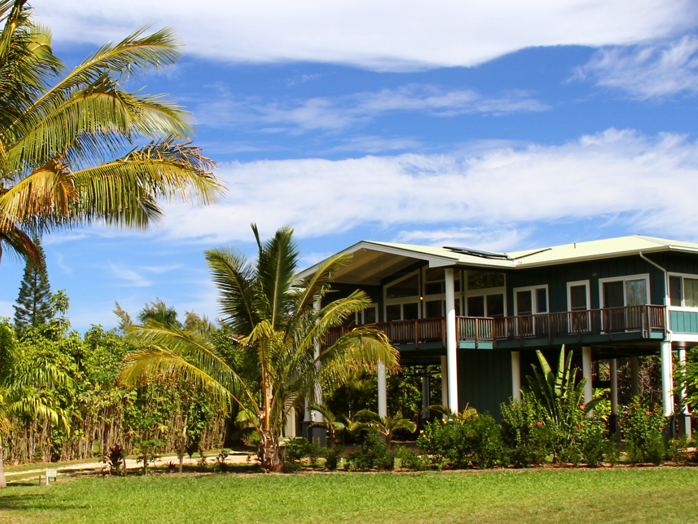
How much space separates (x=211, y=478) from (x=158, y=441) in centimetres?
256

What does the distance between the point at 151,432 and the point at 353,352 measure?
5518mm

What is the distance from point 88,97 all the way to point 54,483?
9.43 metres

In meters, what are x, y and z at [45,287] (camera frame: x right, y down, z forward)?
(-21.92, 1.84, 60.66)

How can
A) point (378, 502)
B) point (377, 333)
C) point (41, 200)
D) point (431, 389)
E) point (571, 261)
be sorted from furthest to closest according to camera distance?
point (431, 389) → point (571, 261) → point (377, 333) → point (378, 502) → point (41, 200)

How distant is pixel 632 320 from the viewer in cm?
2384

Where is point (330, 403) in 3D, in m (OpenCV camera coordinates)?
(-0.63, 4.62, 28.39)

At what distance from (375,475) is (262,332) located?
394cm

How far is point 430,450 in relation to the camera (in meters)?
20.5

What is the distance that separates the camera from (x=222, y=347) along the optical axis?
20.8 m

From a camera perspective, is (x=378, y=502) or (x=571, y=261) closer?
(x=378, y=502)

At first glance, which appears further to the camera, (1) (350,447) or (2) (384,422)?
(1) (350,447)

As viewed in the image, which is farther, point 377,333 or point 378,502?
point 377,333

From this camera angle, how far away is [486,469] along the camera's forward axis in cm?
1962

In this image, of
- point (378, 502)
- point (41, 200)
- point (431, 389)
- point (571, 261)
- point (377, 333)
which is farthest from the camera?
point (431, 389)

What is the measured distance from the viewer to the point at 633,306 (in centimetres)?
2365

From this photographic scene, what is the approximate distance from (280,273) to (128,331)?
12.4ft

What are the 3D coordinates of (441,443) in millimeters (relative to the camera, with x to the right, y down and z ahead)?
(2102, 4188, 20294)

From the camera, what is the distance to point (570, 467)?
63.8ft

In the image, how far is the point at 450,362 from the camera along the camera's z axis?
81.5 ft

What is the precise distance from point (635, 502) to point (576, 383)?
49.1 feet

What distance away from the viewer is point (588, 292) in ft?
84.9

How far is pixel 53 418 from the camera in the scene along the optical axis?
17610 mm
